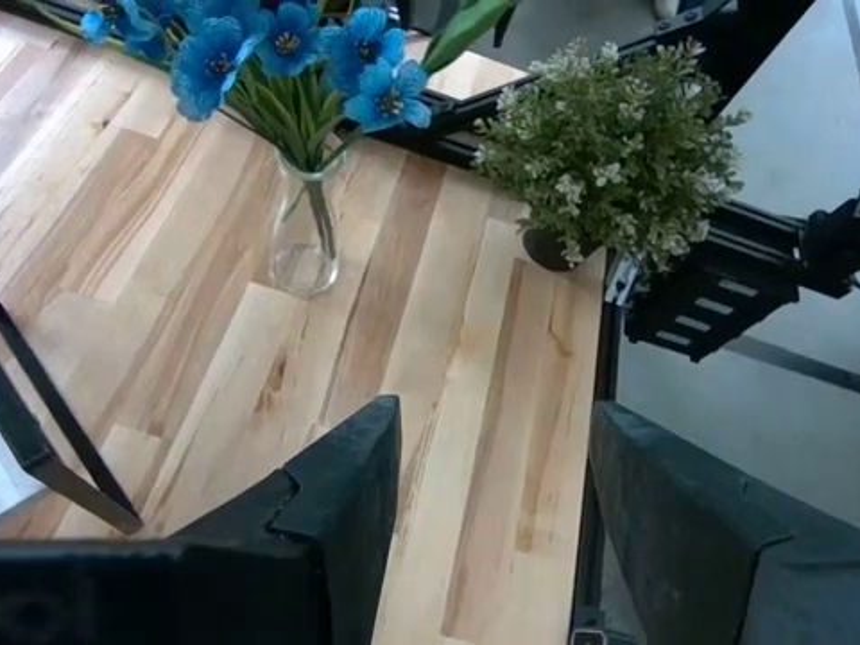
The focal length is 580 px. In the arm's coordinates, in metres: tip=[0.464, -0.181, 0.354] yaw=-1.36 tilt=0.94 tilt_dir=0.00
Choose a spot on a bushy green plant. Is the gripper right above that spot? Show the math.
Bushy green plant: at (608, 149)
Spot straight below the gripper: (329, 618)
Error right in the picture ≈ 0.142 m
Error up in the picture ≈ 0.276 m
Picture right, in the arm's axes = (cos(yaw), sin(yaw)) = (cos(-1.36), sin(-1.36)) = (0.209, -0.978)
Picture up, in the arm's axes = (-sin(yaw), cos(yaw)) = (0.978, 0.209)
Move = error right * picture right + error up * picture up = 0.142 * (0.209, -0.978) + 0.276 * (0.978, 0.209) = (0.300, -0.081) m
Goal = tip + move = (0.464, -0.181) + (0.300, -0.081) = (0.764, -0.262) m
Distance to move = sqrt(0.300^2 + (-0.081)^2) = 0.311 m
Lined up (within 0.02 m)? 0.311 >= 0.02, so no
